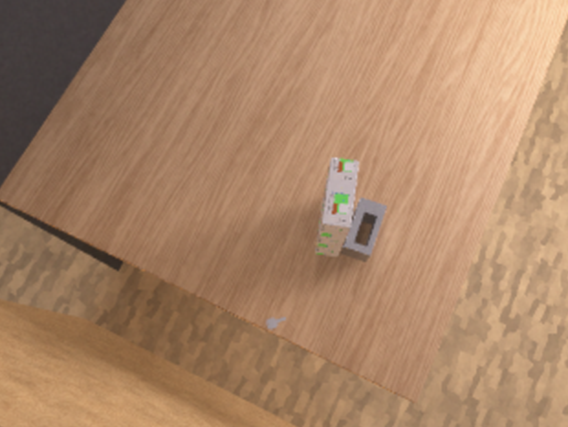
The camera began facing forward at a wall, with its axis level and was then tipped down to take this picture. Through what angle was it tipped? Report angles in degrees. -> 72°
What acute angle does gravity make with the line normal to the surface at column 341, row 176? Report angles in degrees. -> 0°
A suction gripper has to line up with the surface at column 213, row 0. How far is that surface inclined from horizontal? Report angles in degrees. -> 0°
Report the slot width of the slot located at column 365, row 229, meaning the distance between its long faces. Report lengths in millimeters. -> 29 mm
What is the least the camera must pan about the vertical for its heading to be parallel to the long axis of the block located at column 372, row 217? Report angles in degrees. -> 21°
